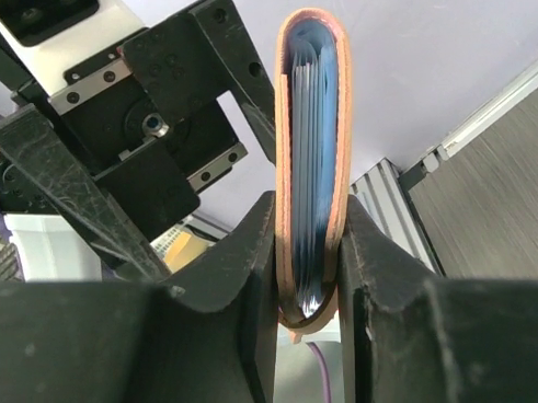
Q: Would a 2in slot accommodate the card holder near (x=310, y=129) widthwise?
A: yep
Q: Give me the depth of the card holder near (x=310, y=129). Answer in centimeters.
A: About 12.7cm.
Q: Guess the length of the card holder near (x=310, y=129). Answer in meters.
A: About 0.089m.
